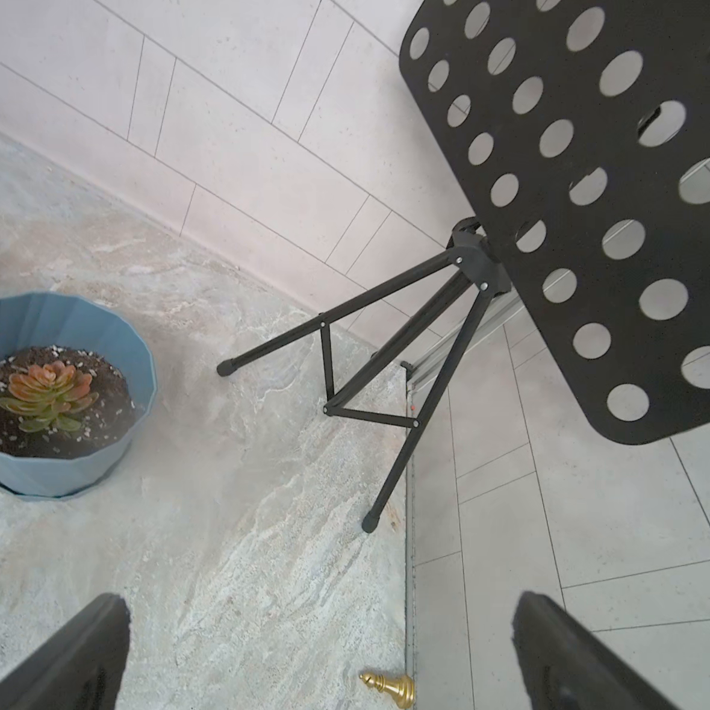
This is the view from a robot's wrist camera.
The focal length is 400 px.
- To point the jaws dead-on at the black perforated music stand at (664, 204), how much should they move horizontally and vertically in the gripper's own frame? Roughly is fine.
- The sideways and vertical offset from the gripper's axis to the black perforated music stand at (664, 204) is 8 in to the right and 3 in up.
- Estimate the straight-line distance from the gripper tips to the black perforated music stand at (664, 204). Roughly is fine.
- Measured at the fingertips, my distance to the black perforated music stand at (664, 204) is 11 in.
